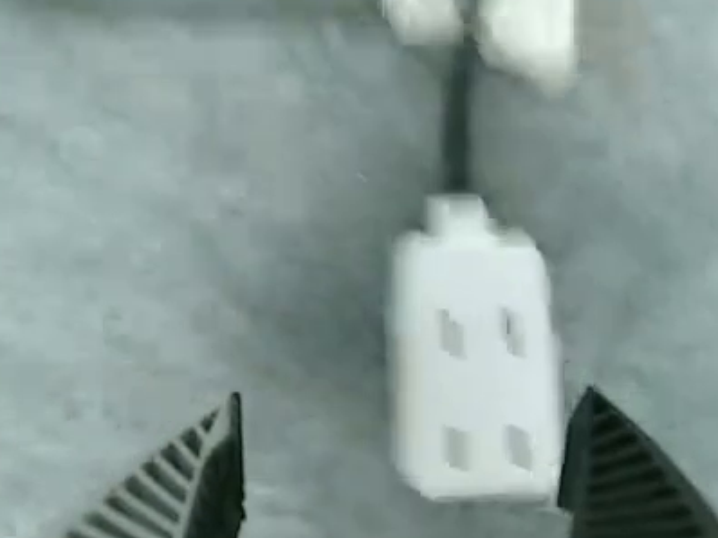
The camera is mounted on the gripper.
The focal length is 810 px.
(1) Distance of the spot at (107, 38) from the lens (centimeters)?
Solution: About 17.1 centimeters.
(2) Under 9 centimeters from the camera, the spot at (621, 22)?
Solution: No.
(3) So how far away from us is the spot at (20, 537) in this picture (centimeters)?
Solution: About 16.6 centimeters.
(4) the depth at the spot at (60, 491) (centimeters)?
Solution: About 16.7 centimeters.
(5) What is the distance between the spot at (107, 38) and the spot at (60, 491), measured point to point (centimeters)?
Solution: About 9.5 centimeters.
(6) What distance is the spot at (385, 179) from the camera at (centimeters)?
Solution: About 17.6 centimeters.
